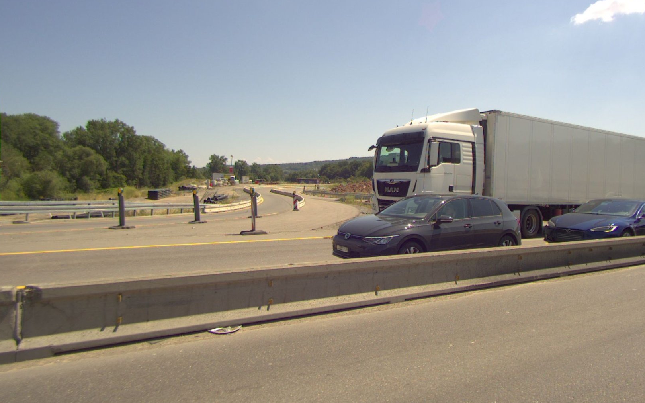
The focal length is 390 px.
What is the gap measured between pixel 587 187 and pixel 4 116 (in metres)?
17.8

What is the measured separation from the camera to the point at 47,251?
28.3 feet

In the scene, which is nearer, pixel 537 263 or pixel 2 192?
pixel 537 263

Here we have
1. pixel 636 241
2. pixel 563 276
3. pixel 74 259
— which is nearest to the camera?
pixel 563 276

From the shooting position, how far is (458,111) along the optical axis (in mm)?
11858

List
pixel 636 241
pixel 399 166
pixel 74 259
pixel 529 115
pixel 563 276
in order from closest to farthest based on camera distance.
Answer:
pixel 563 276
pixel 74 259
pixel 636 241
pixel 399 166
pixel 529 115

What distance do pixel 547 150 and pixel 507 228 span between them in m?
6.98

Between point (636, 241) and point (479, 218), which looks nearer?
point (479, 218)

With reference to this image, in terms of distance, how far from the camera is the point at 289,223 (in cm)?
1620

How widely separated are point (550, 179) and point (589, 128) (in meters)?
3.15

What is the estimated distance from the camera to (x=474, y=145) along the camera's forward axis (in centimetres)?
1169

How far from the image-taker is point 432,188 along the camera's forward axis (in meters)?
11.0

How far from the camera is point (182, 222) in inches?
677

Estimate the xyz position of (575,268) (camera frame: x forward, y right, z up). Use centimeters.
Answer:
(733, 484, -122)

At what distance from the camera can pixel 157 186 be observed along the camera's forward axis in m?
49.0

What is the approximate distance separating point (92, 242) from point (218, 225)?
5.33 meters

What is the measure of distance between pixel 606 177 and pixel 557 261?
10.9 metres

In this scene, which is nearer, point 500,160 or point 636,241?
point 636,241

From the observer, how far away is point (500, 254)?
6419 millimetres

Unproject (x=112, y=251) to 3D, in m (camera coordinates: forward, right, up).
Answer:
(8.65, -4.52, -1.04)

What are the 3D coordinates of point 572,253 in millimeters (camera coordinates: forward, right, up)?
(7419, 4831, -972)

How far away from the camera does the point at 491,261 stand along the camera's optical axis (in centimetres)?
631

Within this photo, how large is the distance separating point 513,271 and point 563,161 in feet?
31.4
